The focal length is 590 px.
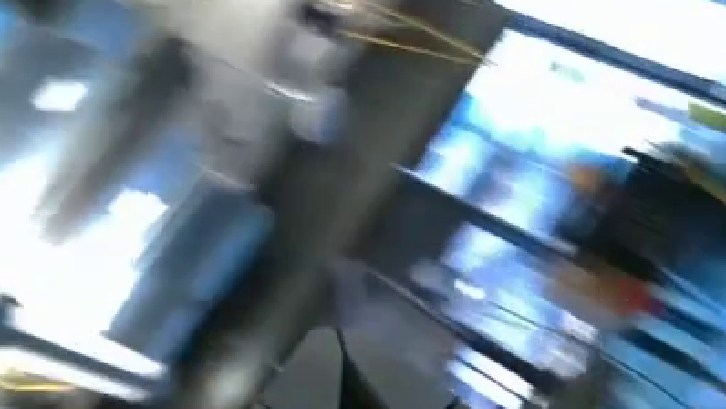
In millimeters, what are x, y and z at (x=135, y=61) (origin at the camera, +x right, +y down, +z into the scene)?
(-756, -476, 1925)

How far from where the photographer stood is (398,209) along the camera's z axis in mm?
2649

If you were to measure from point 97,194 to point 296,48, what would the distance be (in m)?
0.934

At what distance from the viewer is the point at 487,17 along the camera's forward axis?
2.750 meters

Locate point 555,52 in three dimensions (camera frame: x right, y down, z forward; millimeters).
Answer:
(805, -642, 2694)

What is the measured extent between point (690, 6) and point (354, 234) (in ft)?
5.395

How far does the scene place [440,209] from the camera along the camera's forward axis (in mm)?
2621

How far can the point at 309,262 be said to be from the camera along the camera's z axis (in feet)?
8.318

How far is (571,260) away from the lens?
248.0 cm

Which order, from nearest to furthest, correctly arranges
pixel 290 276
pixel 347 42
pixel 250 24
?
pixel 250 24, pixel 290 276, pixel 347 42

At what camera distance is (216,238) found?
2304 mm

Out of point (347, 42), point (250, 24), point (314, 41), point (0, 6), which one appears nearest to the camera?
point (0, 6)

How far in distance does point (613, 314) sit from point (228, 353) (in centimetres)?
154.5

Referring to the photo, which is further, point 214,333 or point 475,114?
point 475,114

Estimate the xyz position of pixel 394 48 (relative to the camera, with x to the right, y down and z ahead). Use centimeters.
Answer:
(13.0, -69.0, 273.6)

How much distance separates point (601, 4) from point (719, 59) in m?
0.507

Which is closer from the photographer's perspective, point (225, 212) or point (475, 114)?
point (225, 212)

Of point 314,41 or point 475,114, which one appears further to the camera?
point 475,114

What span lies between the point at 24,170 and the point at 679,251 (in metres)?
2.383

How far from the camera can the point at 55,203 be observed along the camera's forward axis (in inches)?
72.11

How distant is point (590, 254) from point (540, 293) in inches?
9.38

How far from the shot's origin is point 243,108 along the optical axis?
87.69 inches

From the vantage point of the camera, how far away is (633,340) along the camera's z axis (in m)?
2.374
